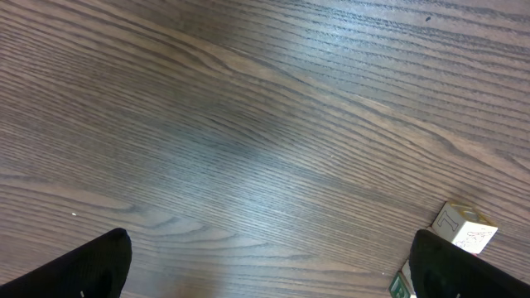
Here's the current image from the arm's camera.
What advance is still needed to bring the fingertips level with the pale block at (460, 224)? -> around 0.106 metres
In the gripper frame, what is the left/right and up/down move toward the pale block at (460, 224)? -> right by 0.167 metres, down by 0.086 metres
